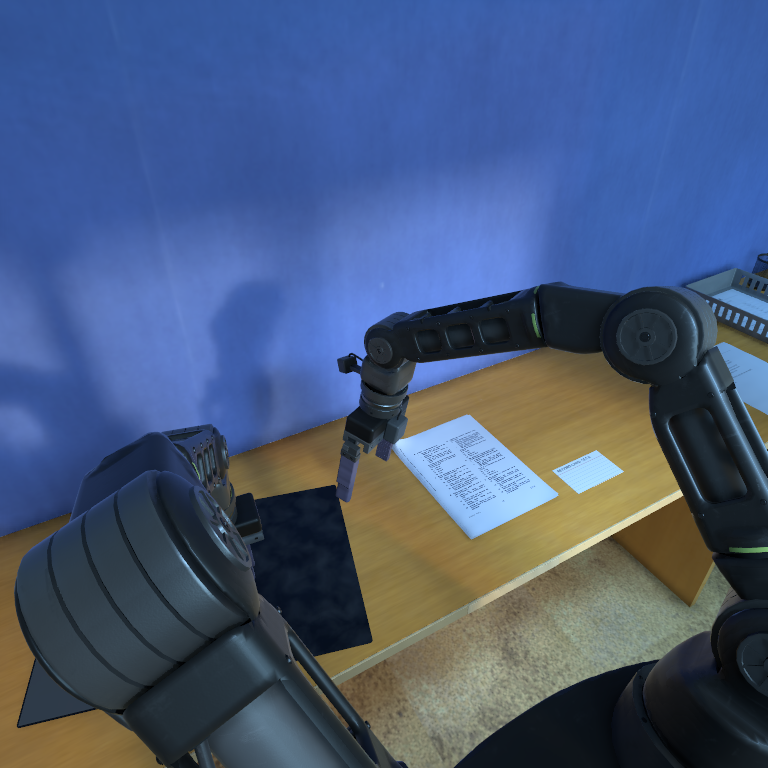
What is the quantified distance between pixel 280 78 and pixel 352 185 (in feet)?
0.720

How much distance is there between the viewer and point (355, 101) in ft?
3.185

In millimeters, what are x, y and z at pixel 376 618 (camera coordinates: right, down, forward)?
(-12, 380, 910)

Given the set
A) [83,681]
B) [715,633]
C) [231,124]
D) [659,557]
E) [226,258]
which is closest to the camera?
[83,681]

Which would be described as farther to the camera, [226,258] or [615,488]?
[615,488]

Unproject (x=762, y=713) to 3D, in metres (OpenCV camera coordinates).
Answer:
(0.344, 0.299, 0.509)

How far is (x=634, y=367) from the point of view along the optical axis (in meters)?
0.542

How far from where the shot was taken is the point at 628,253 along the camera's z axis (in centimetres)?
154.5

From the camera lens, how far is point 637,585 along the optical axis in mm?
1801

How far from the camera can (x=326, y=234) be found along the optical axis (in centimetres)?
107.2

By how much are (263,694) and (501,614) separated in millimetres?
1593

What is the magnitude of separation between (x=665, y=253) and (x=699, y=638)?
4.271 feet

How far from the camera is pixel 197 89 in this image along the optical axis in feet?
2.777

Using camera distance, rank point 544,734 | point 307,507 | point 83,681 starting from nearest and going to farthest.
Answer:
point 83,681, point 544,734, point 307,507

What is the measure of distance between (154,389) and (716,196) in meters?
1.589

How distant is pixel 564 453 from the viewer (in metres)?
1.218

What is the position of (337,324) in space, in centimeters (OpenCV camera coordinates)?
(-9.9, -12.6, 119.0)

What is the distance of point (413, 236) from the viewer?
1.171m

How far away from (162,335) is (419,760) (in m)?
1.208

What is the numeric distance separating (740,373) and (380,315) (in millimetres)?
962

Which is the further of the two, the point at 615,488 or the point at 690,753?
the point at 615,488

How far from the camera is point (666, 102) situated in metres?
1.328

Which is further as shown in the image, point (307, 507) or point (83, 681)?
point (307, 507)
